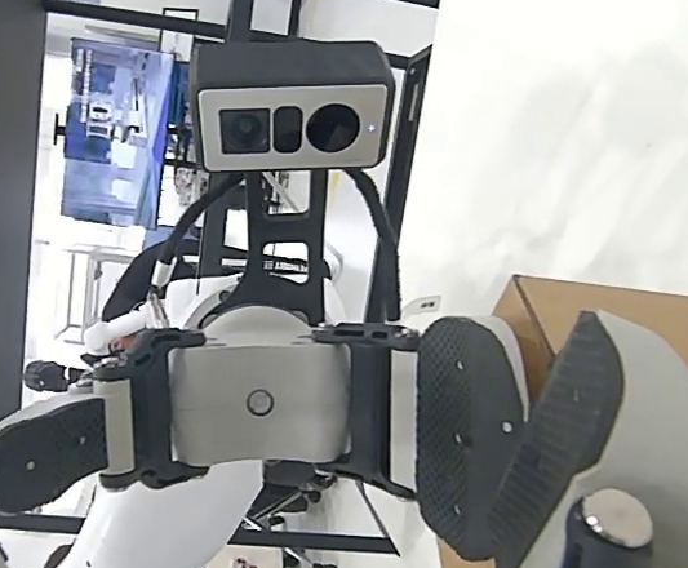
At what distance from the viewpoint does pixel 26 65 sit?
0.85 metres

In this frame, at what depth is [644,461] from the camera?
0.268 feet

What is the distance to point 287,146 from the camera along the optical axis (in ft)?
0.69

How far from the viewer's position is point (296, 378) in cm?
19.5

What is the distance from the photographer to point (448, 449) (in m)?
0.16

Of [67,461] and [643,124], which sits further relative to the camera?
[643,124]

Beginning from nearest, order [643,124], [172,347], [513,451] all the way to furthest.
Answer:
[513,451] → [172,347] → [643,124]

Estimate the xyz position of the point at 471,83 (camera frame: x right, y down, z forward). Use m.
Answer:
(0.080, -0.125, 0.406)

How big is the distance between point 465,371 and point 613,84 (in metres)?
0.18

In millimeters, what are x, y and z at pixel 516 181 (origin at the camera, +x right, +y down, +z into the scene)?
(91, -52, 342)

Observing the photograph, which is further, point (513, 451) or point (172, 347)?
point (172, 347)

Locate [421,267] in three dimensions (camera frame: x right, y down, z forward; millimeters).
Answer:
(53, -7, 451)

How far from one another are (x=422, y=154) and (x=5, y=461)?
1.260 ft

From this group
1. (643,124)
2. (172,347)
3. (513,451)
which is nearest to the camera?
(513,451)

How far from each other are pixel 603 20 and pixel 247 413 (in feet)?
0.77

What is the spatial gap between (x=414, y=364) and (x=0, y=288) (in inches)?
33.03

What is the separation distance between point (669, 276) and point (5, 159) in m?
0.84

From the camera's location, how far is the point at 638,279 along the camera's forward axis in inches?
9.73

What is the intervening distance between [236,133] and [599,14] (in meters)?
0.19

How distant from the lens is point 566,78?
1.015ft

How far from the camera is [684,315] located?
0.18 meters

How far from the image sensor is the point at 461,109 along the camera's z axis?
1.365ft
